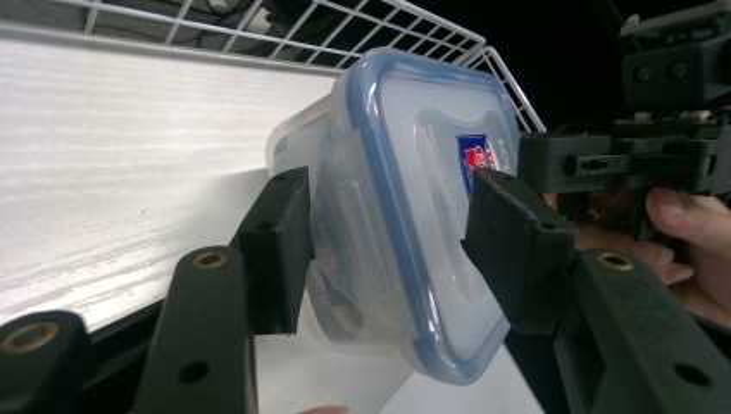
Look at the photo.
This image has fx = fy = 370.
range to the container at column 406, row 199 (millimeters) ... 96
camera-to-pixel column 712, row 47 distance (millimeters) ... 178
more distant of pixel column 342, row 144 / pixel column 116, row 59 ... pixel column 116, row 59
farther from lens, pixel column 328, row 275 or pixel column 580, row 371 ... pixel column 328, row 275
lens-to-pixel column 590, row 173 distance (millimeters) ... 153
